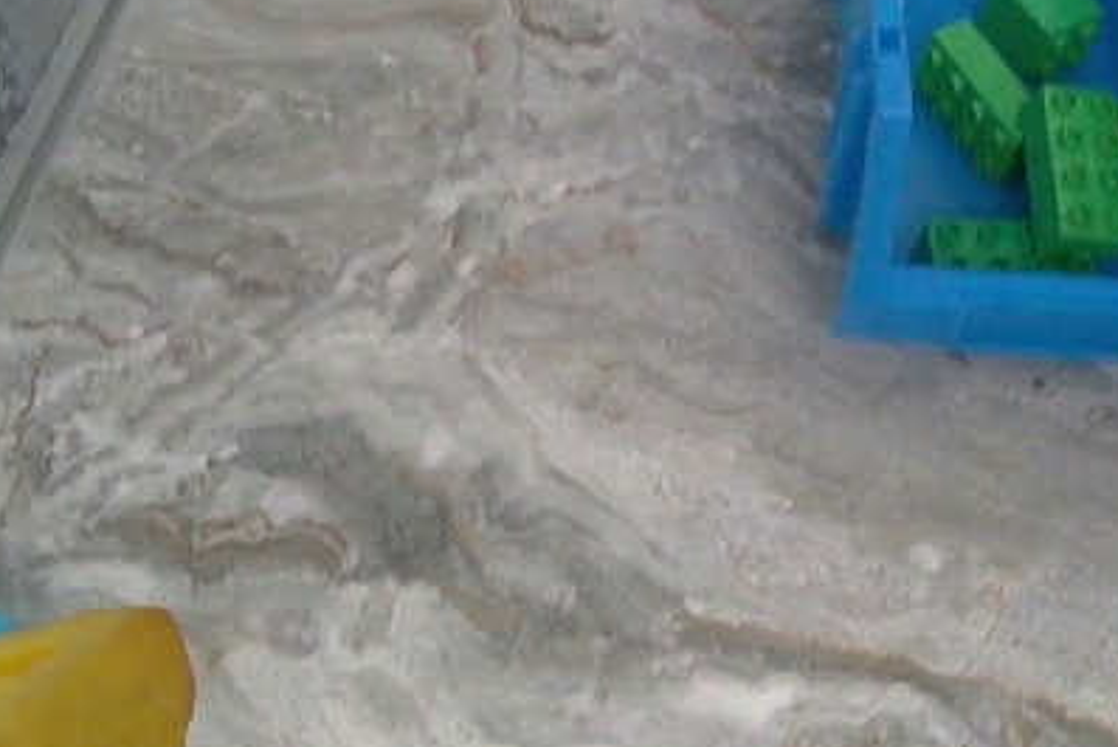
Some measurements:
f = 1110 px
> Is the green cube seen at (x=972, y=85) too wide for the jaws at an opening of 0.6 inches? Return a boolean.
True
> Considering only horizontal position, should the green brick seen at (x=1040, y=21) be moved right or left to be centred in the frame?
Left
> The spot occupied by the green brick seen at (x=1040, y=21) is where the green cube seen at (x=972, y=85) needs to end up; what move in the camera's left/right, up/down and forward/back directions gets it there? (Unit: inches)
Right by 1.4 inches; up by 1.2 inches; forward by 0.8 inches
